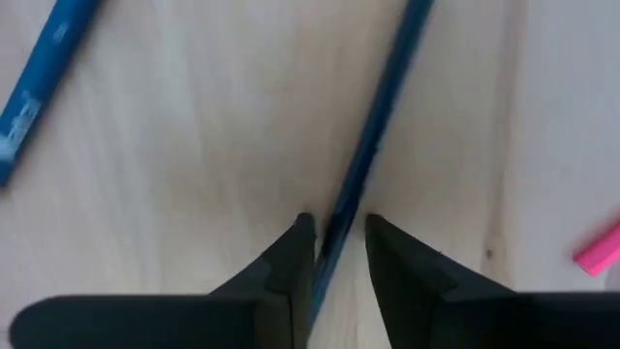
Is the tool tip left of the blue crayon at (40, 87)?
No
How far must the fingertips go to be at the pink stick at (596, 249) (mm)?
83
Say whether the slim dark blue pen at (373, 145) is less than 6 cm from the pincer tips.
Yes
